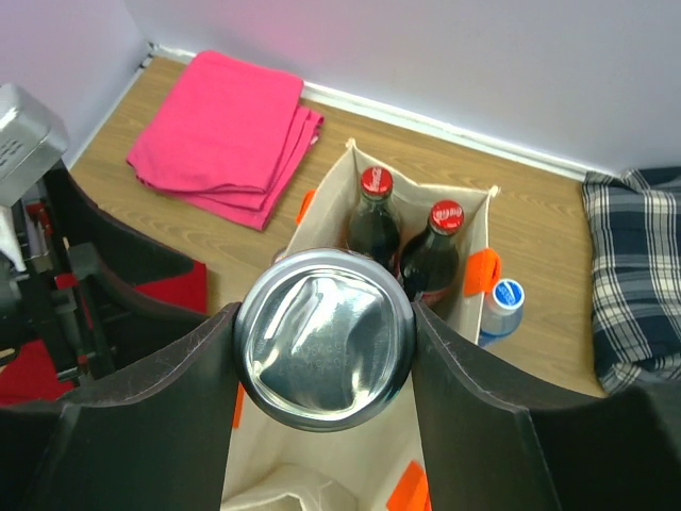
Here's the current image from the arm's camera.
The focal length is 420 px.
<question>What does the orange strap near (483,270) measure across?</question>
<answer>1.1in.</answer>
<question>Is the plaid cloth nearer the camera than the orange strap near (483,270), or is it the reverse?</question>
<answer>The orange strap.</answer>
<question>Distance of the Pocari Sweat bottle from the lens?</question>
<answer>15.1in.</answer>
